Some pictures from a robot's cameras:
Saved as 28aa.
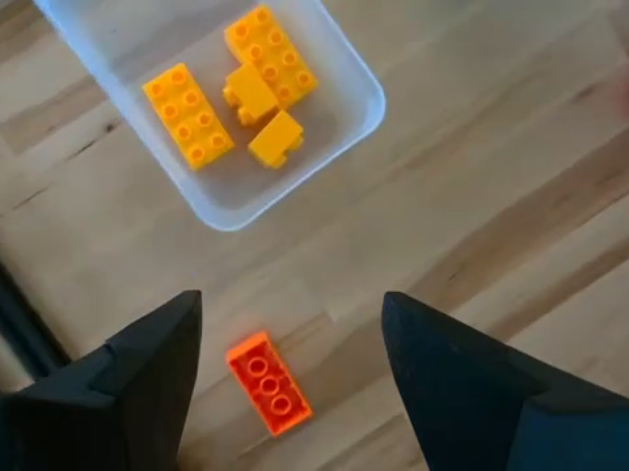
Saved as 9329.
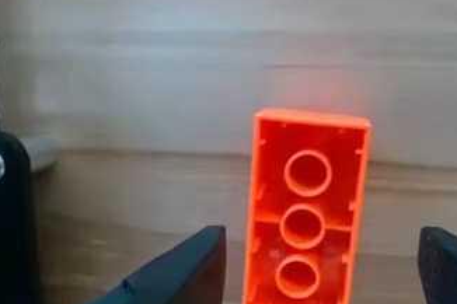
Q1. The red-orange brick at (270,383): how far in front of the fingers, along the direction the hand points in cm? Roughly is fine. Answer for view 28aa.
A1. 15 centimeters.

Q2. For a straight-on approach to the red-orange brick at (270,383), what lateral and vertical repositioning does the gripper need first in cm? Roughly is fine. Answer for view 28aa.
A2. 0 centimeters to the left; 14 centimeters down.

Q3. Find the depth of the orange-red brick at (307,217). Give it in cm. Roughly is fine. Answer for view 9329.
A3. 13 centimeters.

